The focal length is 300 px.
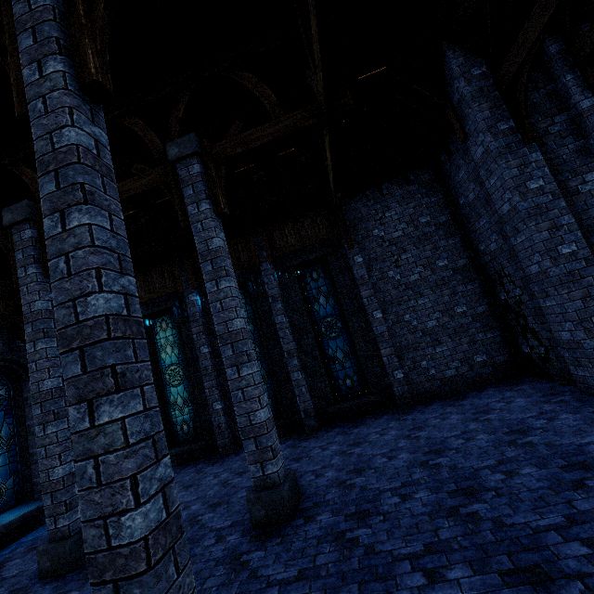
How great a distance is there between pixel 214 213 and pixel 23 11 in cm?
334

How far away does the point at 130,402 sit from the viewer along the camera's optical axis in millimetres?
2322

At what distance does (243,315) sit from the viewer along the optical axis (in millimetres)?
5668

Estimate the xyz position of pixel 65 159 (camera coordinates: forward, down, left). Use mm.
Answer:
(2650, -1230, 2066)

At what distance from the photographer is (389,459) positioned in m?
5.81

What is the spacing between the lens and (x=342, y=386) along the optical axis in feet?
32.5

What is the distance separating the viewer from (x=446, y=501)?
4016 millimetres

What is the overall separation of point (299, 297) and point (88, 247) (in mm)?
7955

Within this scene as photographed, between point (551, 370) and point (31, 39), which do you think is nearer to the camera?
point (31, 39)

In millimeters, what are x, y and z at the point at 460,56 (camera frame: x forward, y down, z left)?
(6902, -5597, -3807)

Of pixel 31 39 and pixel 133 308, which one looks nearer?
pixel 133 308

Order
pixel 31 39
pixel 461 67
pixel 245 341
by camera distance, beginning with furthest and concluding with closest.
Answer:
1. pixel 461 67
2. pixel 245 341
3. pixel 31 39

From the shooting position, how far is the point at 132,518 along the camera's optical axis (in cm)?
207

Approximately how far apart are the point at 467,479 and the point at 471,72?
328 inches

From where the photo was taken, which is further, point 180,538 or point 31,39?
point 31,39

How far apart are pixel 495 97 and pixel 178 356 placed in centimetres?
1191

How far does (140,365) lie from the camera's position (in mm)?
2557

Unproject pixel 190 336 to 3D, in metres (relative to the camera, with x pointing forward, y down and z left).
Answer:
(10.82, 1.44, 3.87)

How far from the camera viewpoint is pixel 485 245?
853 cm

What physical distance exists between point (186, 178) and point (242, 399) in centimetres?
441

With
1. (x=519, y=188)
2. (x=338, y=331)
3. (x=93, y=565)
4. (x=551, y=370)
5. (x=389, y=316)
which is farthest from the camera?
(x=338, y=331)

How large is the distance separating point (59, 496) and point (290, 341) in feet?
21.2

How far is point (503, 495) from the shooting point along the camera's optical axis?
3809 millimetres
